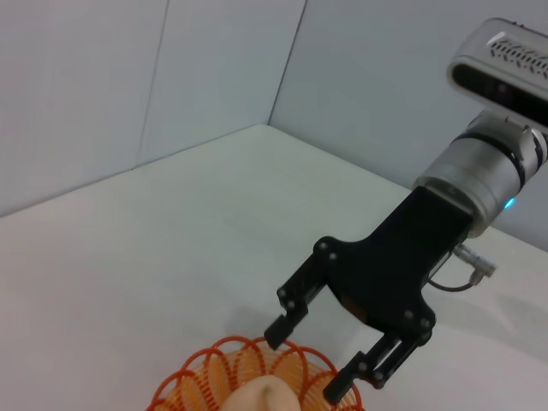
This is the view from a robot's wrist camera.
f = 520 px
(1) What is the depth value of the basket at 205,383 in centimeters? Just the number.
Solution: 36.4
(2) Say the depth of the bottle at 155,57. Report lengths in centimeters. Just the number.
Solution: no bottle in view
